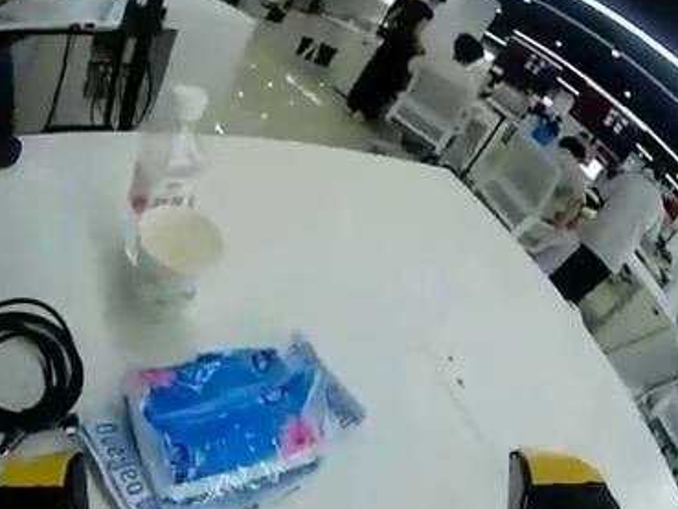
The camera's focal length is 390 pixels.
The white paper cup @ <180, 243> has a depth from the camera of 293 millimeters.
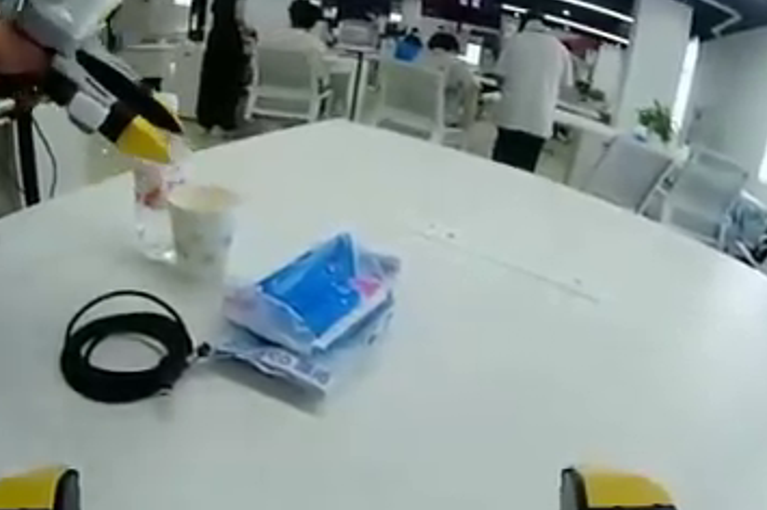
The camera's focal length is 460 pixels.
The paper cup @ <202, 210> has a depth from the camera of 415 millimeters.
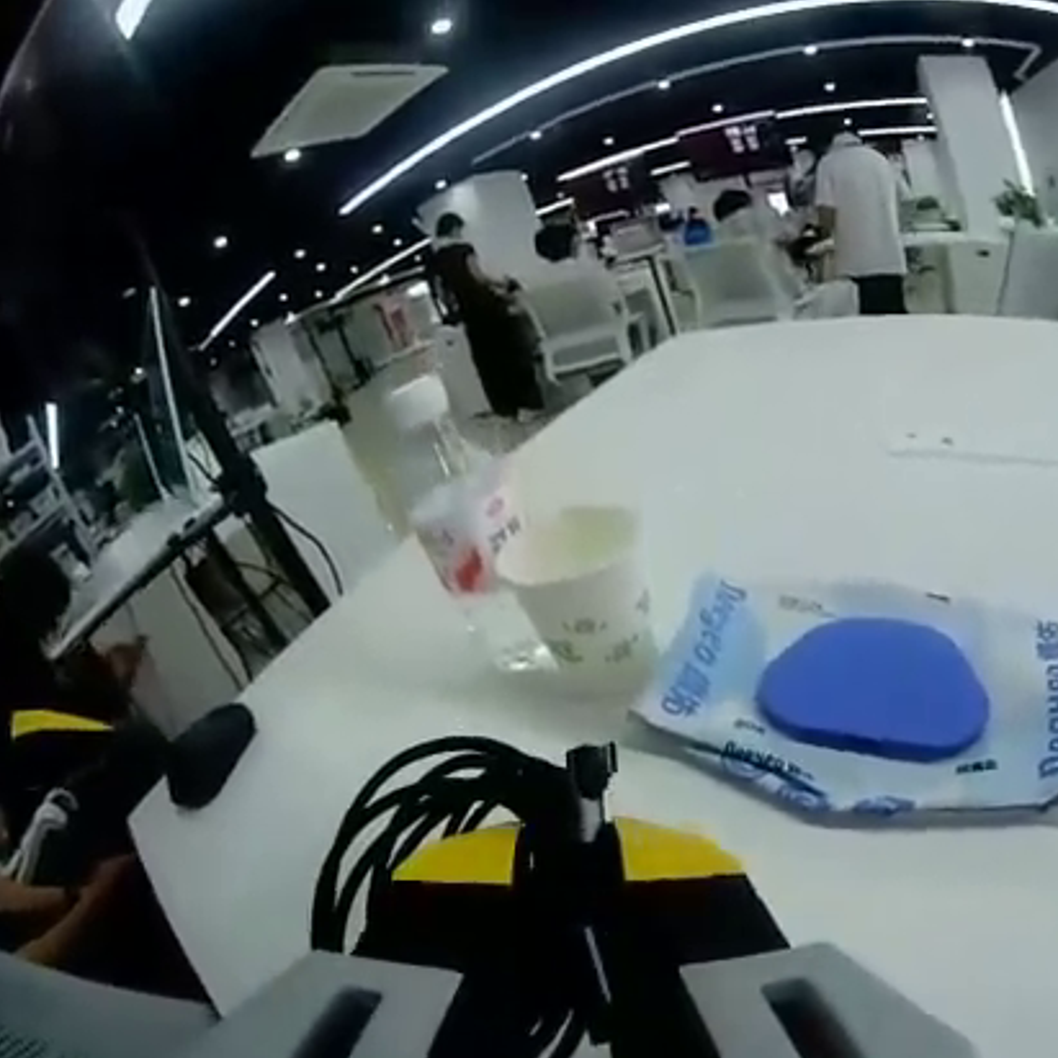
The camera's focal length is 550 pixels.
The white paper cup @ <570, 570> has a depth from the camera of 255 millimeters.
